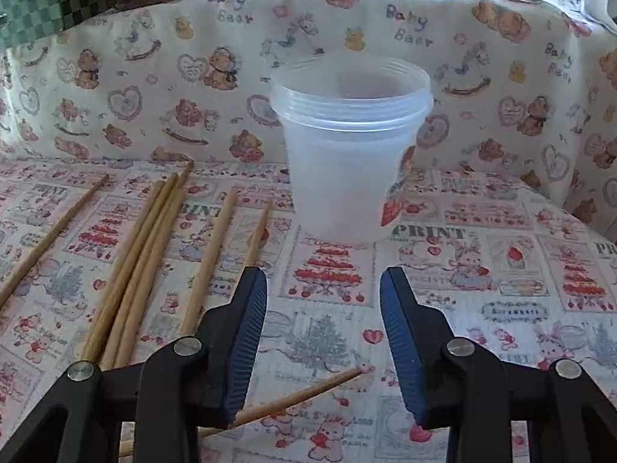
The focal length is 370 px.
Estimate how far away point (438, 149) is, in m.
0.302
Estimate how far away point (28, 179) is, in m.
0.309
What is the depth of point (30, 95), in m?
0.288
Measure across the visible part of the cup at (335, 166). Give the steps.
Physical span: about 13.7 cm
Edge pixels: (320, 239), (361, 53)
Span in the image = sqrt((361 - 320)^2 + (239 - 53)^2) = 190 px
